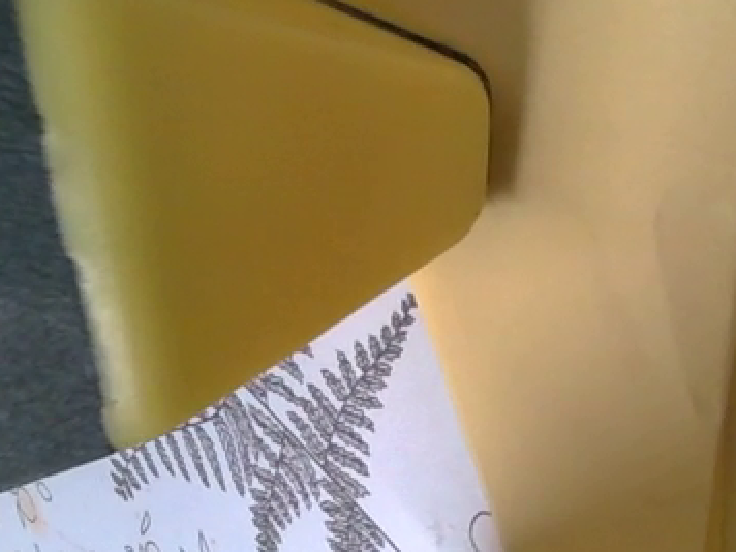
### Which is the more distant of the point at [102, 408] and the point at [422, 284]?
point at [422, 284]

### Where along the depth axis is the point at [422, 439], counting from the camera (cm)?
9.8

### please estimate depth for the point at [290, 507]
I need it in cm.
12.1

